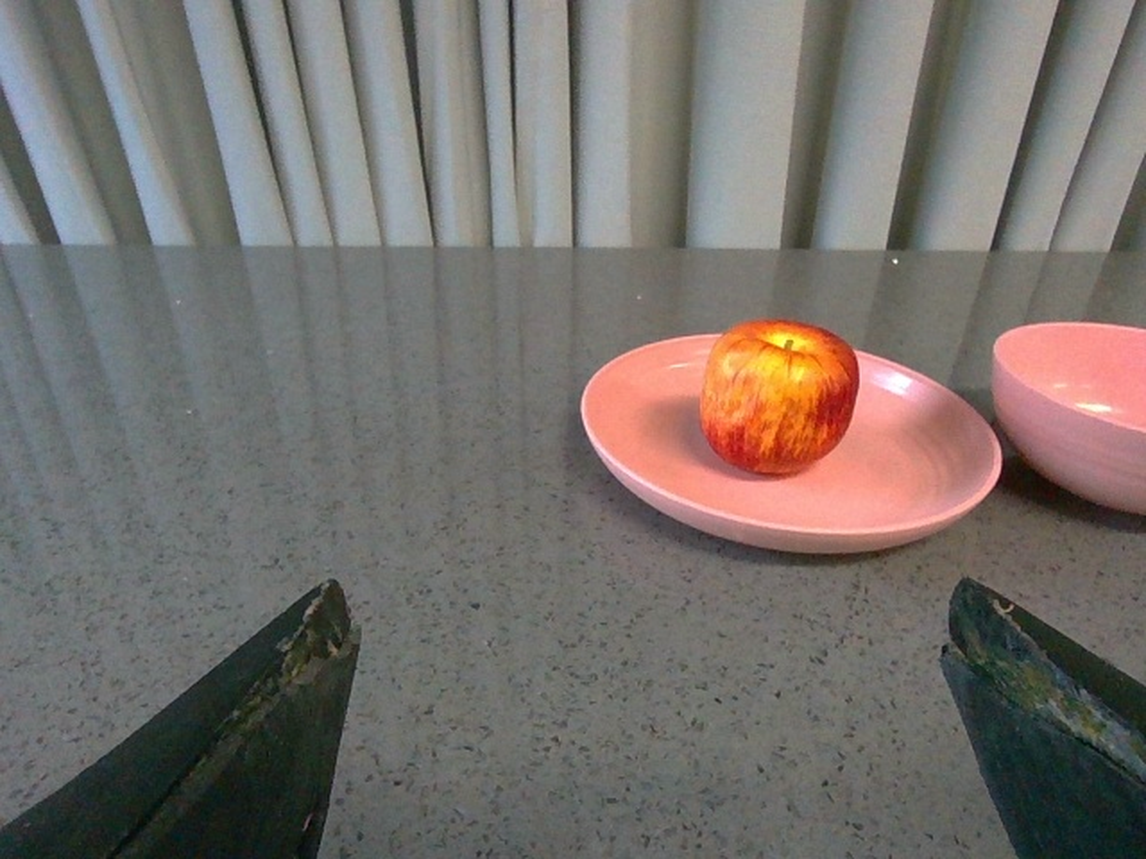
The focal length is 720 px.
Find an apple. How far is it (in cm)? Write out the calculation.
Position in the image: (778, 392)
Endpoints: (702, 385), (854, 411)
Apparent size = sqrt((854 - 702)^2 + (411 - 385)^2) = 154 px
True size: about 6.7 cm
Depth = focal length * true size / apparent size = 720 * 6.7 / 154 = 31.3 cm
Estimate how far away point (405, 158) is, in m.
0.673
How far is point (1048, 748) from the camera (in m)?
0.080
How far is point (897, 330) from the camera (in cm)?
53.1
